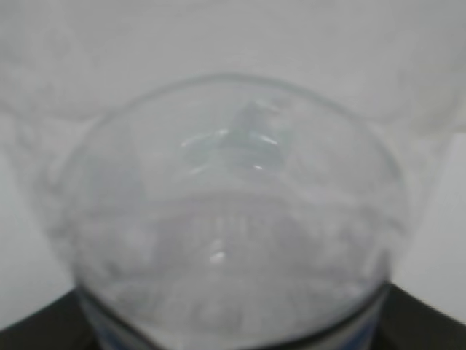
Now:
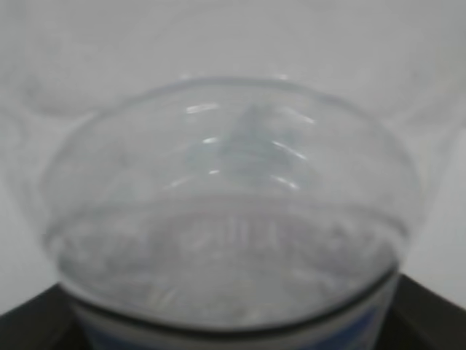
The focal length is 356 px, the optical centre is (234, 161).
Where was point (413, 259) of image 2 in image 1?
[372, 230]
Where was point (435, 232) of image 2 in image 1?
[390, 212]
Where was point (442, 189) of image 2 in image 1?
[399, 182]
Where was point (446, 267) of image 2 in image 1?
[395, 235]
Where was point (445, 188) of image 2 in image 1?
[402, 181]
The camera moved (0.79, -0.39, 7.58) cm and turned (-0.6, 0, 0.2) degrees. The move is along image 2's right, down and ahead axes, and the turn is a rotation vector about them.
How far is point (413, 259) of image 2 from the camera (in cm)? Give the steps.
Match in image 1: (372, 230)
Lens distortion: small
Without the rotation = (372, 230) rotated by (0.6, 0, -0.2) degrees = (372, 226)
Disparity in x = 372 − 413 = -41 px
Pixels from centre = 372 − 234 = 138 px
Depth = (focal length × move right − pixels from centre × move ahead) / disparity = (356 × 0.79 − 138 × 7.58) / (-41) = (281.24 − 1046.04) / (-41) = -764.8 / (-41) = 18.7 cm
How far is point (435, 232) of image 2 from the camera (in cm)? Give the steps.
Match in image 1: (390, 212)
Lens distortion: small
Without the rotation = (390, 212) rotated by (0.6, 0, -0.2) degrees = (390, 208)
Disparity in x = 390 − 435 = -45 px
Pixels from centre = 390 − 234 = 156 px
Depth = (focal length × move right − pixels from centre × move ahead) / disparity = (356 × 0.79 − 156 × 7.58) / (-45) = (281.24 − 1182.48) / (-45) = -901.24 / (-45) = 20.0 cm
